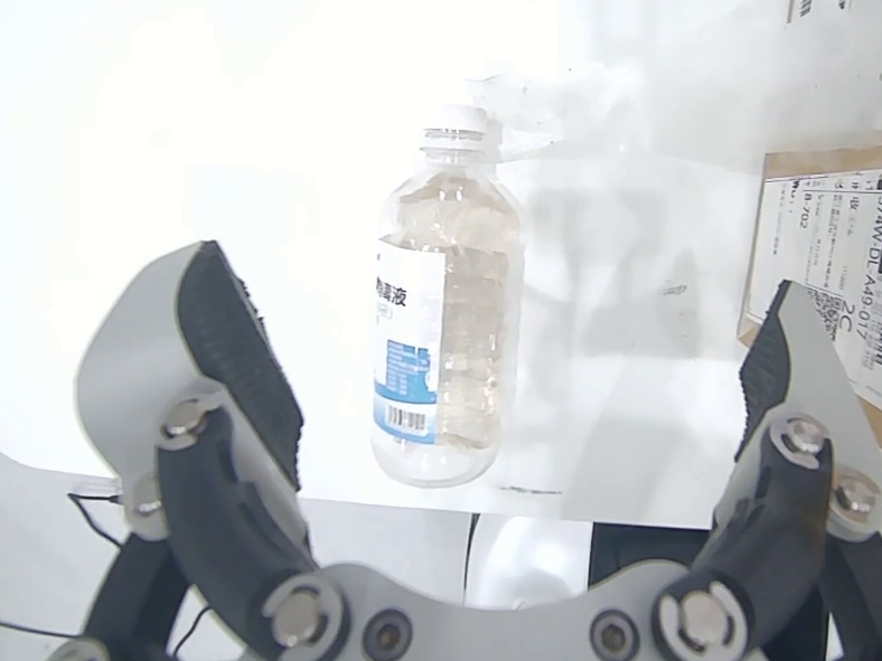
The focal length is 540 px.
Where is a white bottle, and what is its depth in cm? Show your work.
Location: (450, 248)
Edge pixels: (442, 486), (453, 105)
Apparent size = √((453 - 442)² + (486 - 105)²) = 381 px
True size ≈ 18.2 cm
Distance from the camera = focal length × true size / apparent size = 540 × 18.2 / 381 = 25.8 cm
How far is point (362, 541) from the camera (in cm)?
99.7
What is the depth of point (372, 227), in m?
0.30
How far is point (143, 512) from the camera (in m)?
0.08
